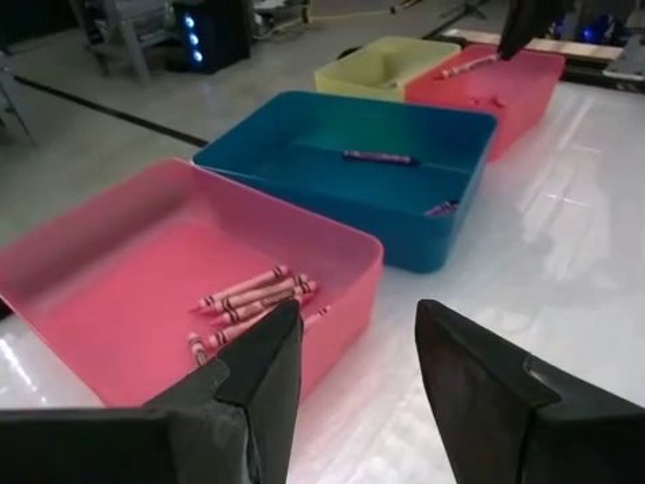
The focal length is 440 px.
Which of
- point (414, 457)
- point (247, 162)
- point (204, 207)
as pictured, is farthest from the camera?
point (247, 162)

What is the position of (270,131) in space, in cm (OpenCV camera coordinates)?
(-6.6, -14.1, 55.7)

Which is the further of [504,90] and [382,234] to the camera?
[504,90]

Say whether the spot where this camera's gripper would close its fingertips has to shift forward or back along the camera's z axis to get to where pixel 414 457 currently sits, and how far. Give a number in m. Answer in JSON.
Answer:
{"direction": "forward", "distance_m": 0.142}

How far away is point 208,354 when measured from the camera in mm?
318

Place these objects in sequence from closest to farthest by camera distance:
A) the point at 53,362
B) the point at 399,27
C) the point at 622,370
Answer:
the point at 622,370 → the point at 53,362 → the point at 399,27

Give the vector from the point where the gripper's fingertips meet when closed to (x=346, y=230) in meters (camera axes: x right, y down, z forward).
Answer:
(0.008, -0.029, 0.215)

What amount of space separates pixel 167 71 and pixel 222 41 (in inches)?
16.79

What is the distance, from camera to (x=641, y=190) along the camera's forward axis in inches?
17.43

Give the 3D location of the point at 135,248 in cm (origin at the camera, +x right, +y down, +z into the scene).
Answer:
(-18.3, 0.6, 42.1)

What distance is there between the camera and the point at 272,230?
384 mm

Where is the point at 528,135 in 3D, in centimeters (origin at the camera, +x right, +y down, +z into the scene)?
(26.0, -13.5, 55.1)

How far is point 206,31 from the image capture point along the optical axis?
277.2 cm

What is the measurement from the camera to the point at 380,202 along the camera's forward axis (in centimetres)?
45.7

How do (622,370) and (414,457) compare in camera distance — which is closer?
(414,457)

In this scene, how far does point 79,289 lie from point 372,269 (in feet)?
0.874

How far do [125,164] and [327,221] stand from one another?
1.873 m

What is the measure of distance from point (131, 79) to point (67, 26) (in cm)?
116.9

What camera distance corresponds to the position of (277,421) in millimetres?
77

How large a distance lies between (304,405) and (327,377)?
0.083 ft

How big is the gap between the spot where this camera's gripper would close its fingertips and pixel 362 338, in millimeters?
219

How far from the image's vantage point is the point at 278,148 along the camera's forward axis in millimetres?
567

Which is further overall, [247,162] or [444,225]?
[247,162]

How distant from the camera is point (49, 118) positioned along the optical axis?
2.423 meters

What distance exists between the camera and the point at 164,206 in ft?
1.455

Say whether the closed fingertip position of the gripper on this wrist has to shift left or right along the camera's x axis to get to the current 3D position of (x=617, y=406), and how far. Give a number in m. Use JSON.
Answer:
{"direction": "right", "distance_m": 0.031}

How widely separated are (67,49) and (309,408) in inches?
165.07
